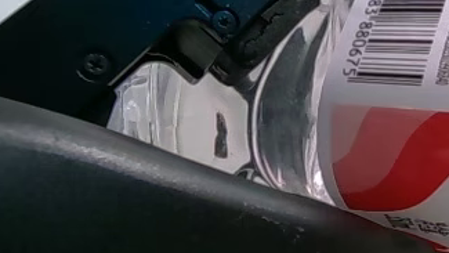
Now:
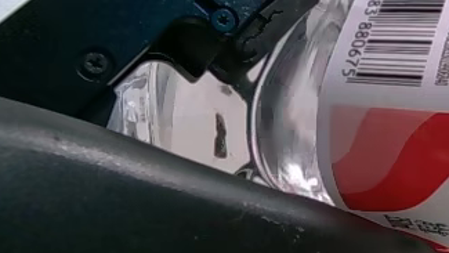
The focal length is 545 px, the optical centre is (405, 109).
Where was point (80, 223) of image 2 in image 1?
on the gripper
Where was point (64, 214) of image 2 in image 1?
on the gripper
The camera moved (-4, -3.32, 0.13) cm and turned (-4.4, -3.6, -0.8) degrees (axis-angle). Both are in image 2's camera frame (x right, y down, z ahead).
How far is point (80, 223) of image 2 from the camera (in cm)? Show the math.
In image 1: it moves with the camera, so can't triangulate
Depth ~ 5.0 cm
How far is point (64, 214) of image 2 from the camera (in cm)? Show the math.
In image 1: it moves with the camera, so can't triangulate
Depth ~ 4.9 cm
